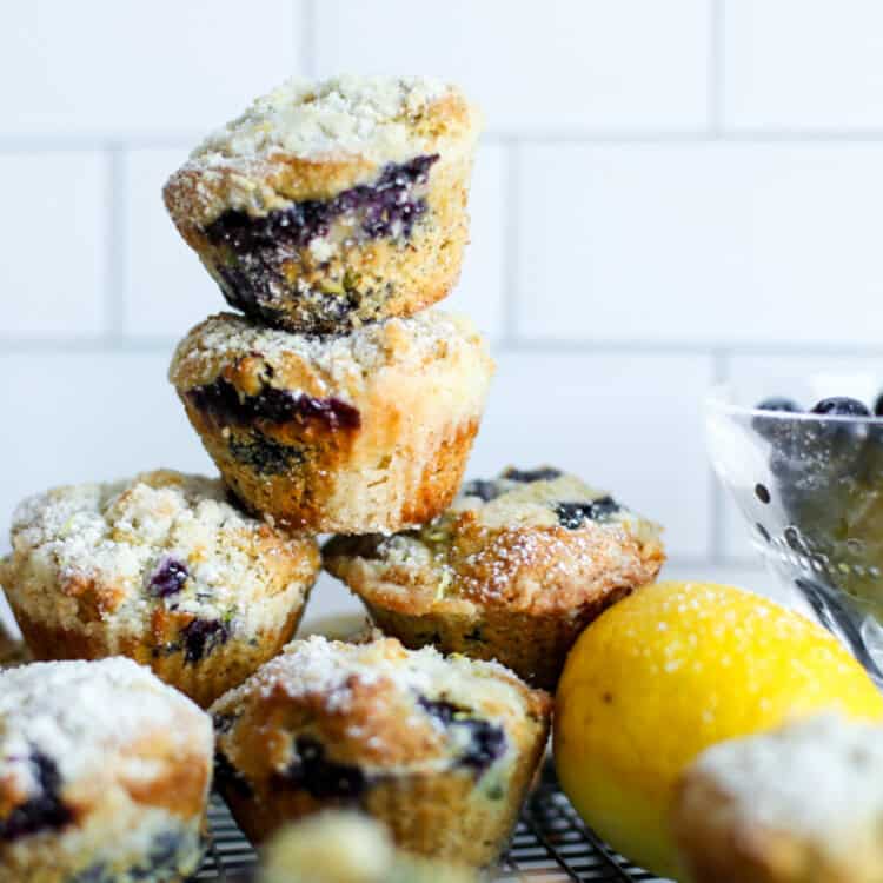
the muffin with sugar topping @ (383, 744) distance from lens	36 cm
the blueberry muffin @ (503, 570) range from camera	42 cm
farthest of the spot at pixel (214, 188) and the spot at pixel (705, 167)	The spot at pixel (705, 167)
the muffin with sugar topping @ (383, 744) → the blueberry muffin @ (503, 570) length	7 cm
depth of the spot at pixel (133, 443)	60 cm
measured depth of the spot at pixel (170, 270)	59 cm
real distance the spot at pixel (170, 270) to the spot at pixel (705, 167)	17 cm
